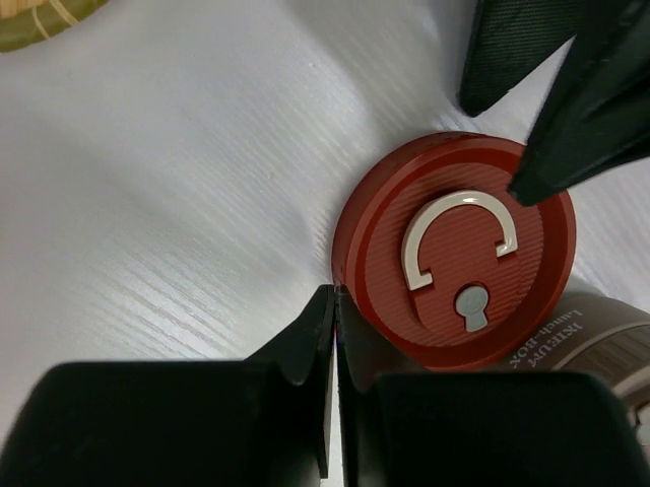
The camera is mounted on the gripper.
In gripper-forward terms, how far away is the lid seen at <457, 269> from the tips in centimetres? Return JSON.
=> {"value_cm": 2.6}
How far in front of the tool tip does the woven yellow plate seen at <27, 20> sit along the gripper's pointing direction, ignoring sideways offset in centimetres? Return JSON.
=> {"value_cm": 4.3}
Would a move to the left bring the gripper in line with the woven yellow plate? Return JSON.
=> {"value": true}
